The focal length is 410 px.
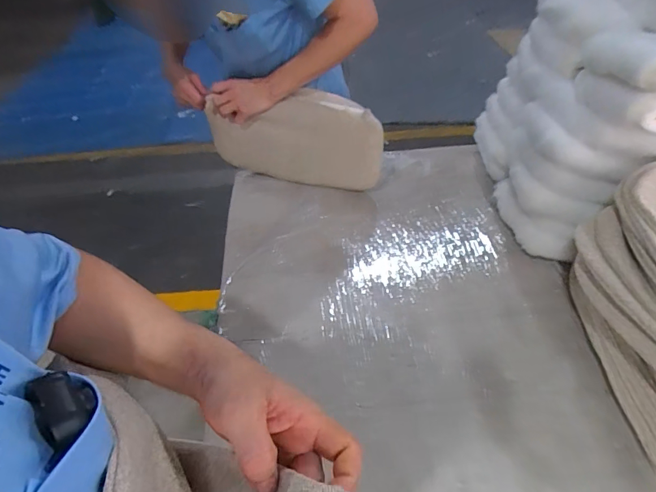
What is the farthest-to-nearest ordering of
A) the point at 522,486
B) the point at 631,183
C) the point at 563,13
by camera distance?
the point at 563,13, the point at 631,183, the point at 522,486

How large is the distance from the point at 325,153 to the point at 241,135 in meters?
0.226

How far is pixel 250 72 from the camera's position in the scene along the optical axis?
0.969 metres

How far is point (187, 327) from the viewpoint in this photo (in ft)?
1.206

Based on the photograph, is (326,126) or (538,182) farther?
(326,126)

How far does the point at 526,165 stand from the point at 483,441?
531mm

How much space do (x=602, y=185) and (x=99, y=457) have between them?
0.802 meters

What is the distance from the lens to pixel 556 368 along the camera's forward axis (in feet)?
2.243

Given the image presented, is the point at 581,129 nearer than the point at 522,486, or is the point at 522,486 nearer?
the point at 522,486

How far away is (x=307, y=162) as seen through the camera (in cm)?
101.9

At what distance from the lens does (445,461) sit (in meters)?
0.584

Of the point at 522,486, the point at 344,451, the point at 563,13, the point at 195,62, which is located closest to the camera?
the point at 344,451

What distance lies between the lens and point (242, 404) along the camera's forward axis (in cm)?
28.5

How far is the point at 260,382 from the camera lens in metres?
0.317

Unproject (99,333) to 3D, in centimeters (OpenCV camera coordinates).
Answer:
(-20.3, 7.8, 36.3)

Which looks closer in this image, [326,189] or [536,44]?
[536,44]

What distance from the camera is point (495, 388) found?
2.158ft

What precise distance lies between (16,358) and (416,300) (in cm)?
65.5

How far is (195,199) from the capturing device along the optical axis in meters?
2.312

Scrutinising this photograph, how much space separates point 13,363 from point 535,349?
72.4 centimetres

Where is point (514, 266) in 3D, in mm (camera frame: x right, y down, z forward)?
(388, 42, 850)

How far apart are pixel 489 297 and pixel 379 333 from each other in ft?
0.756

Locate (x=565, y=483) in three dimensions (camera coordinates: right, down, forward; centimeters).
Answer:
(32.4, 32.3, 55.6)
